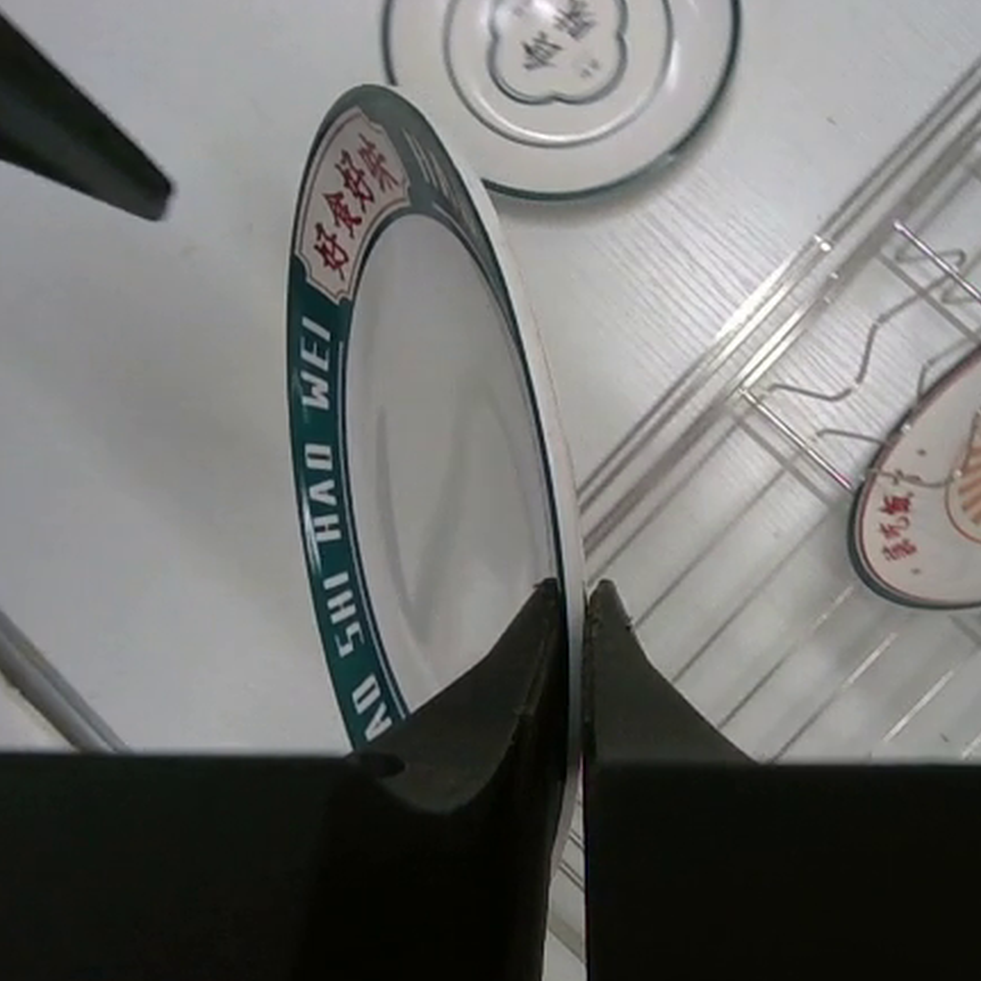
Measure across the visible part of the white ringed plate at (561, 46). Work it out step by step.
Real span ≈ 17.8 cm
Edges: (388, 69), (731, 69)
Span in the image = 731 − 388 = 343 px
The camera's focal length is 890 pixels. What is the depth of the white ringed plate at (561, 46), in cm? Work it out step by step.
Distance = focal length × real span ÷ span in the image = 890 × 17.8 ÷ 343 = 46.2 cm
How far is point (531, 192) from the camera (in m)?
0.448
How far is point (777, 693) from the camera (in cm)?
43.7
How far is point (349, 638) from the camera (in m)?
0.260
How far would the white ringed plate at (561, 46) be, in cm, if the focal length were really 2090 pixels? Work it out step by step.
Distance = focal length × real span ÷ span in the image = 2090 × 17.8 ÷ 343 = 108.5 cm
